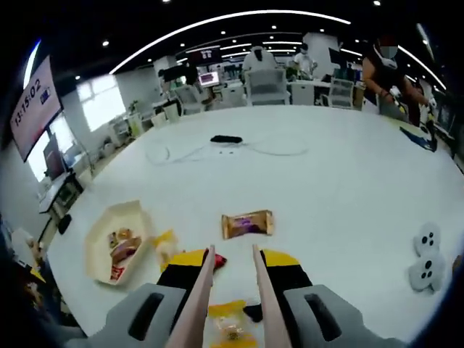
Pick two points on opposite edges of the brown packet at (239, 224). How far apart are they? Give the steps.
Actual span: about 8.5 cm
Edge pixels: (221, 227), (273, 221)
Span in pixels = sqrt((273 - 221)^2 + (227 - 221)^2) = 52 px
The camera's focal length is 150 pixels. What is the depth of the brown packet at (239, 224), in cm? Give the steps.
Distance = focal length * actual span / span in pixels = 150 * 8.5 / 52 = 24.5 cm
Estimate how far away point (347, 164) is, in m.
0.322
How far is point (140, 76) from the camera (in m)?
4.012
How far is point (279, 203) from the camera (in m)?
0.273
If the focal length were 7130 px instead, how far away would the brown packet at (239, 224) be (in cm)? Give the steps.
Distance = focal length * actual span / span in pixels = 7130 * 8.5 / 52 = 1165.5 cm
